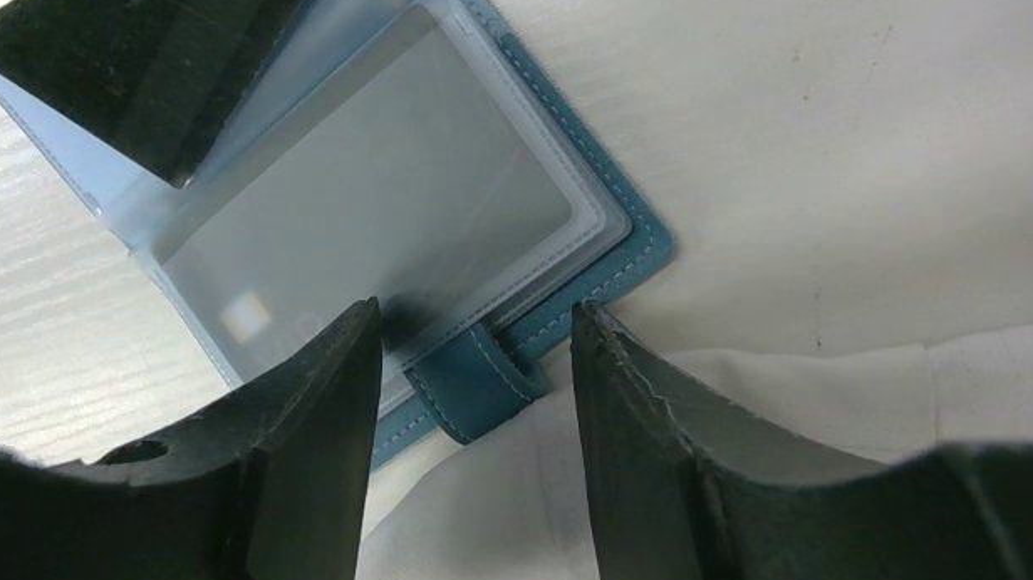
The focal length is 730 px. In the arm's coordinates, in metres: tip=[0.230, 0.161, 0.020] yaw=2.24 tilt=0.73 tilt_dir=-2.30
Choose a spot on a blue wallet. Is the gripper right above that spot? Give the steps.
Blue wallet: at (478, 379)
Going straight down, the gripper lands at: (474, 313)
Offset right in the image ≈ 0.001 m
Offset up in the image ≈ -0.015 m
Image right, in the arm's axes = (cos(yaw), sin(yaw)) = (cos(2.24), sin(2.24)) = (-0.620, 0.784)
Image up, in the arm's axes = (-sin(yaw), cos(yaw)) = (-0.784, -0.620)
Move = offset right · image right + offset up · image up = 0.001 · (-0.620, 0.784) + (-0.015) · (-0.784, -0.620) = (0.011, 0.010) m
Target = tip + move = (0.230, 0.161) + (0.011, 0.010) = (0.241, 0.171) m
Distance to move = √(0.011² + 0.010²) = 0.015 m
Lined up (within 0.02 m)? 0.015 < 0.02, so yes
